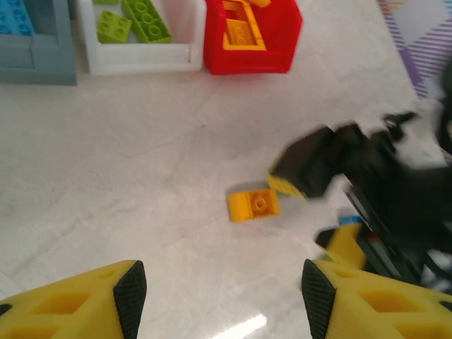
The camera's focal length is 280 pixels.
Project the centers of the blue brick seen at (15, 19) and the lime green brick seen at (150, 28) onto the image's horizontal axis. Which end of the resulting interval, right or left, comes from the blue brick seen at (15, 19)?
left
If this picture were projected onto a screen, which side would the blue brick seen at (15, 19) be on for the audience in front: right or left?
left
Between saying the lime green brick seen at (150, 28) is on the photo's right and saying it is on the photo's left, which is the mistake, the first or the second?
the first
